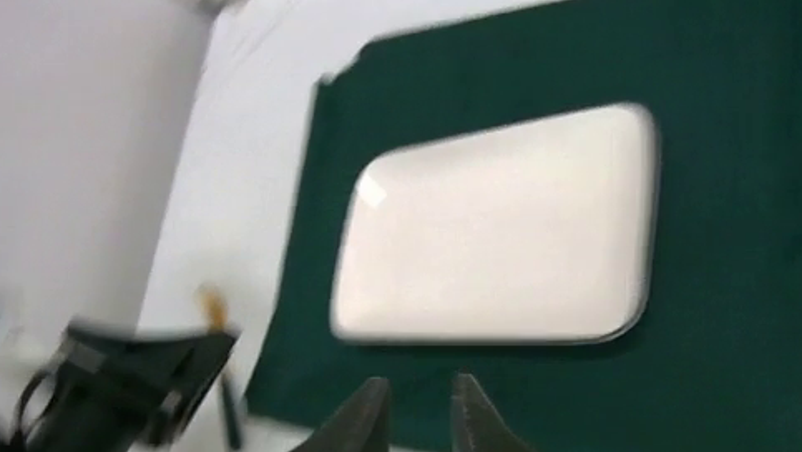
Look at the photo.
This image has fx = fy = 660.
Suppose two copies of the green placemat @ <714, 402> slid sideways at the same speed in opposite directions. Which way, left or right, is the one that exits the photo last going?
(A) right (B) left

B

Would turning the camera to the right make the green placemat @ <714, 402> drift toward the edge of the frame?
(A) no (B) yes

A

